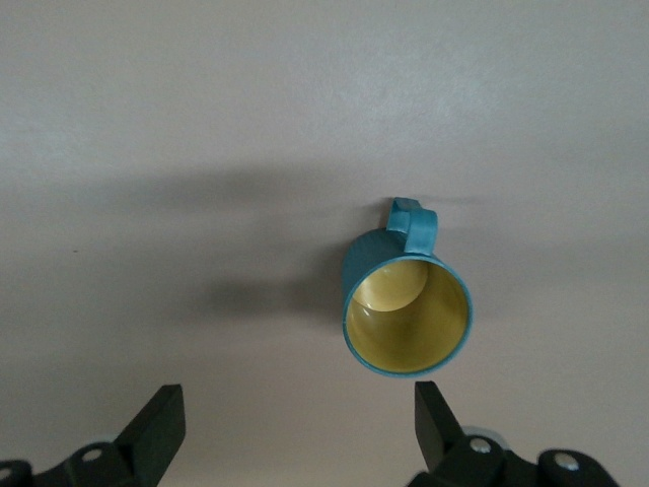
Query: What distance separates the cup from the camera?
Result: about 327mm
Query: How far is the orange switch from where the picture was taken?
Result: not in view
